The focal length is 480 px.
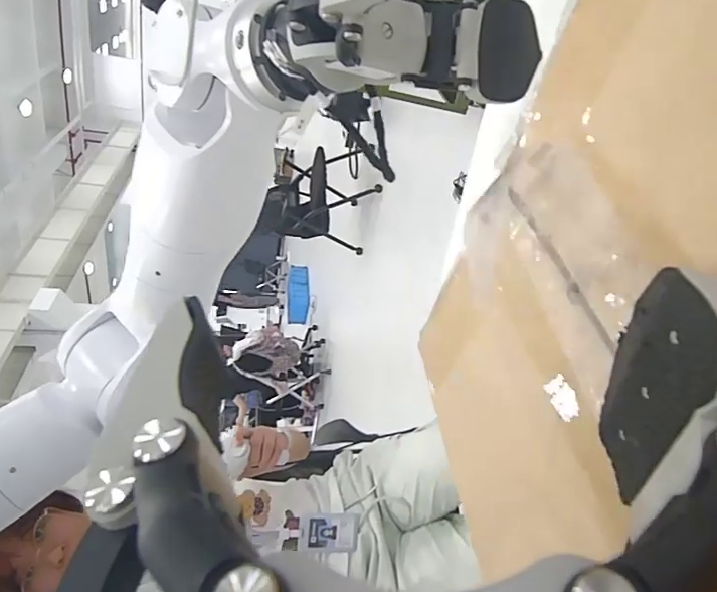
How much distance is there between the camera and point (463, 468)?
208mm

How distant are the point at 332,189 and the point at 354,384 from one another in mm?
1349

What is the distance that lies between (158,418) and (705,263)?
11.5cm

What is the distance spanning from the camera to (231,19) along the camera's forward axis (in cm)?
30.7

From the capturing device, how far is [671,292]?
8.2cm

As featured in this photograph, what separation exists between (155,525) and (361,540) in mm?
953

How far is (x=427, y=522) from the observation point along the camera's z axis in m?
0.93

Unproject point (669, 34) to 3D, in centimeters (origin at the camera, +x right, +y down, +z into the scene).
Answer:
(7.6, -6.6, 10.5)

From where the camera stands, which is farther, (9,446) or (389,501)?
(389,501)

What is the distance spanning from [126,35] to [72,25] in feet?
1.84

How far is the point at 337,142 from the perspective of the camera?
3.53 m

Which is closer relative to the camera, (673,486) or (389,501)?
(673,486)

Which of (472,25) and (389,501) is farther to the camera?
(389,501)

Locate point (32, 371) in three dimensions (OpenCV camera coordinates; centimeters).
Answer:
(-339.5, 77.9, 551.9)

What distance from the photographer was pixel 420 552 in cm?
87.4

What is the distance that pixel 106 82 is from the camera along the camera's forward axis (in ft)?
19.16

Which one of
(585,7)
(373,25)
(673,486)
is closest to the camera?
(673,486)

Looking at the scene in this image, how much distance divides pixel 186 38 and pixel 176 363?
0.30 m

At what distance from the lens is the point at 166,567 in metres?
0.07

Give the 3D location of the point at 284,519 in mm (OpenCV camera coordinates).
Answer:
(-147, 427, 965)

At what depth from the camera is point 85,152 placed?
619.4 cm

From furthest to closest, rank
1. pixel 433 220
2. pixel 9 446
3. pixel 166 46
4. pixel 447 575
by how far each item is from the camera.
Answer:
pixel 433 220
pixel 447 575
pixel 9 446
pixel 166 46

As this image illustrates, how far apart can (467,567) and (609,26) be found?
0.86 metres
